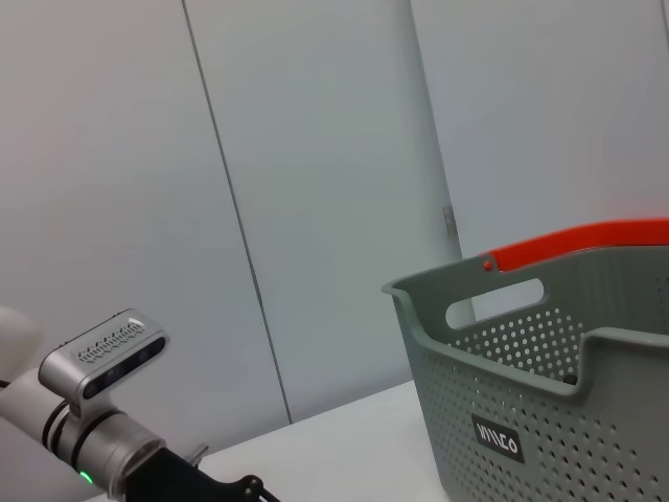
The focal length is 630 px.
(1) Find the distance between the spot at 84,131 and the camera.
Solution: about 77.8 centimetres
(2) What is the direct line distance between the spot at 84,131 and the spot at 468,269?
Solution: about 49.5 centimetres
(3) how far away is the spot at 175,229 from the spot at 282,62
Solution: about 26.4 centimetres
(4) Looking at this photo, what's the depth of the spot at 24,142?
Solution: about 75.9 centimetres
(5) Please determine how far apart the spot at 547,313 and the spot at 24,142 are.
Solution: about 62.5 centimetres
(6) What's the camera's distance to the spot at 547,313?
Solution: about 63.6 centimetres
